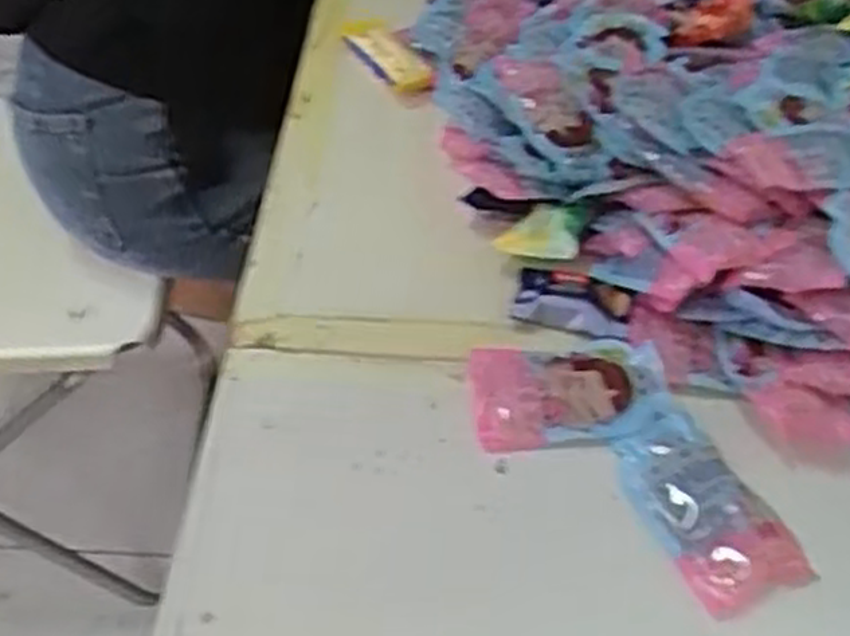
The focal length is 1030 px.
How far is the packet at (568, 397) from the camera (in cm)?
44.2
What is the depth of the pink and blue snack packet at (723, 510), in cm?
40.5
